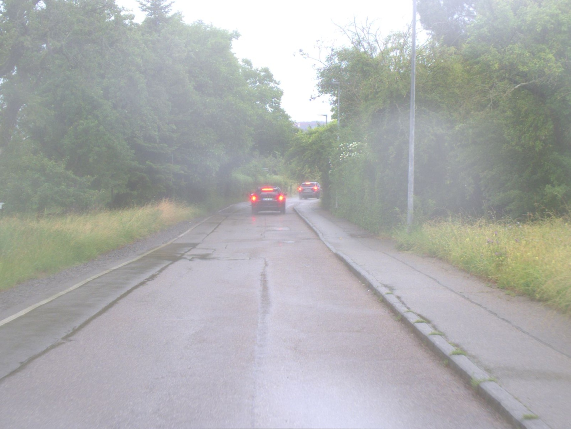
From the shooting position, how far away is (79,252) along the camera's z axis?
1071 inches

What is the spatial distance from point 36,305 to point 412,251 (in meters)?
11.4

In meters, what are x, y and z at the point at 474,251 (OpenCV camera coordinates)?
(3.23, 0.62, 20.93)

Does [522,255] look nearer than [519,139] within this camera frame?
Yes

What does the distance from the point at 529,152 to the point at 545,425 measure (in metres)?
21.0

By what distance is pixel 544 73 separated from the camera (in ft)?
83.9

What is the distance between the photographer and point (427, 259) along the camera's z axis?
23516 mm

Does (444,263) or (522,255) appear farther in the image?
(444,263)

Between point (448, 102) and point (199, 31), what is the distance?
3000 centimetres

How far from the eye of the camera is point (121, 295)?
18203 mm

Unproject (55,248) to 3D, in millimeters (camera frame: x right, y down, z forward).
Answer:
(-4665, 681, 24770)

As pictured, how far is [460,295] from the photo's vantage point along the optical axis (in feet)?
54.5

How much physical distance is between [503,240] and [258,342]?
9192 millimetres

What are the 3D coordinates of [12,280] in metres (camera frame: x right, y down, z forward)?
(-4.37, 1.05, 19.58)

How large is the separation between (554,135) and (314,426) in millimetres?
19928

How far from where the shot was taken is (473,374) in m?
9.80

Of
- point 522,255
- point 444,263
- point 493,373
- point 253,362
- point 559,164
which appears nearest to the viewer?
point 493,373

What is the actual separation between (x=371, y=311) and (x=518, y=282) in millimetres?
2560

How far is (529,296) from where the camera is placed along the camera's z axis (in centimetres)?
1609

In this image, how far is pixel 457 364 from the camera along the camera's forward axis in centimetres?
1063

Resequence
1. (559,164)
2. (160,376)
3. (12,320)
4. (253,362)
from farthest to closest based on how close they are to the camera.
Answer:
1. (559,164)
2. (12,320)
3. (253,362)
4. (160,376)

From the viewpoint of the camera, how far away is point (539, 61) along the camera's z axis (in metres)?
25.3

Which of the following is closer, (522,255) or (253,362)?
(253,362)
